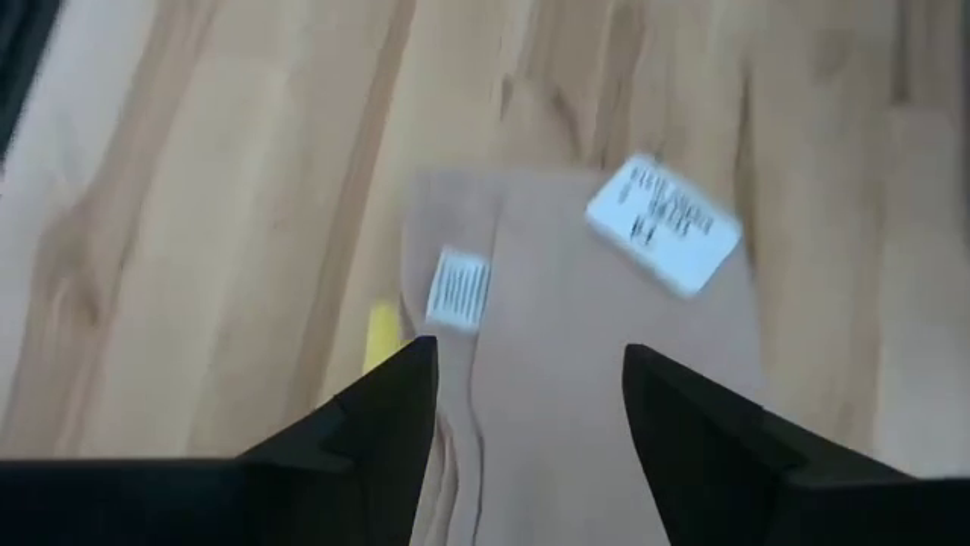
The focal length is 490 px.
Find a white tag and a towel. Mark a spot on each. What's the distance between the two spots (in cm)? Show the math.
White tag: at (663, 225), depth: about 18.0 cm
Towel: at (607, 364), depth: about 16.8 cm
Offset in the image plane: about 5.4 cm
Depth offset = 18.0 - 16.8 = 1.2 cm
Straight-line distance = sqrt(offset in the image plane^2 + depth offset^2) = sqrt(5.4^2 + 1.2^2) = 5.5 cm
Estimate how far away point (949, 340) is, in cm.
20.8
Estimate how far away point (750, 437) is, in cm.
6.6
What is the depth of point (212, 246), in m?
0.192
